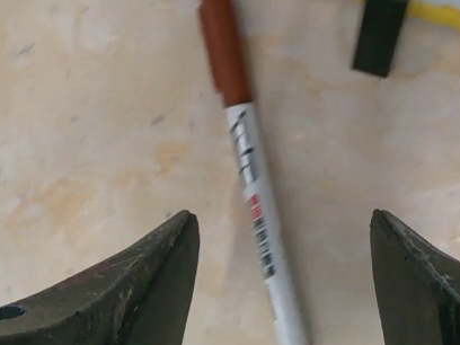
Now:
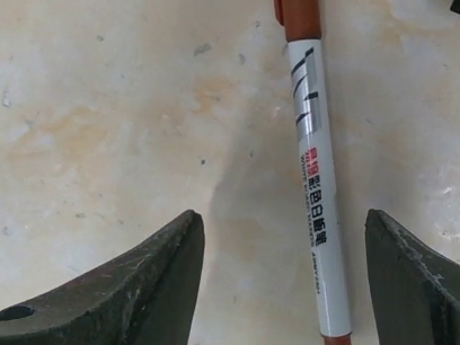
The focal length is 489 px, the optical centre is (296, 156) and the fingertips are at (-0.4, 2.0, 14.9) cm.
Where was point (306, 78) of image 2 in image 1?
[242, 136]
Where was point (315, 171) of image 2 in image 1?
[259, 214]
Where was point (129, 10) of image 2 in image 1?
[95, 94]
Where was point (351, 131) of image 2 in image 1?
[288, 176]
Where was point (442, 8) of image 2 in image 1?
[348, 67]
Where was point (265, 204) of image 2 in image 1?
[223, 246]
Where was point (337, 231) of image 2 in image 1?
[285, 264]
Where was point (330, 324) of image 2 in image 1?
out of view
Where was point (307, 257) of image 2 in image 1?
[262, 289]
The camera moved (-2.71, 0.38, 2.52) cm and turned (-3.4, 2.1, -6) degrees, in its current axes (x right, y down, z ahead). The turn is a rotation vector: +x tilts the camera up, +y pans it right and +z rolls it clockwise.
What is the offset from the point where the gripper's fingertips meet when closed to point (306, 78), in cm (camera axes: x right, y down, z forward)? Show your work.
In image 1: (242, 136)
Lens distortion: small
Corrected for the turn = (242, 136) rotated by (3.4, -2.1, 6) degrees = (227, 100)
Parallax in x = 227 - 306 = -79 px
Pixels from centre = 227 - 296 = -69 px
Depth = (focal length * move right - pixels from centre * move ahead) / parallax = (489 * (-2.71) - (-69) * 2.52) / (-79) = (-1325.19 - (-173.88)) / (-79) = -1151.31 / (-79) = 14.6 cm
Right of the camera = (x - centre x) * depth / focal length = (306 - 296) * 14.6 / 489 = 0.3 cm
Down from the camera = (y - centre y) * depth / focal length = (78 - 156) * 14.6 / 489 = -2.3 cm
Offset = (right, down, depth) - fingertips = (0.3, -2.3, 14.6) - (-0.4, 2.0, 14.9) = (0.7, -4.3, -0.3) cm
Between the fingers? no
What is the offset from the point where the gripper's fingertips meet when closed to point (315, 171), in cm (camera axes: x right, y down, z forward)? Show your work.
In image 1: (259, 214)
Lens distortion: small
Corrected for the turn = (259, 214) rotated by (3.4, -2.1, 6) degrees = (237, 180)
Parallax in x = 237 - 315 = -78 px
Pixels from centre = 237 - 296 = -59 px
Depth = (focal length * move right - pixels from centre * move ahead) / parallax = (489 * (-2.71) - (-59) * 2.52) / (-78) = (-1325.19 - (-148.68)) / (-78) = -1176.51 / (-78) = 15.1 cm
Right of the camera = (x - centre x) * depth / focal length = (315 - 296) * 15.1 / 489 = 0.6 cm
Down from the camera = (y - centre y) * depth / focal length = (171 - 156) * 15.1 / 489 = 0.5 cm
Offset = (right, down, depth) - fingertips = (0.6, 0.5, 15.1) - (-0.4, 2.0, 14.9) = (1.0, -1.5, 0.2) cm
Between the fingers? maybe
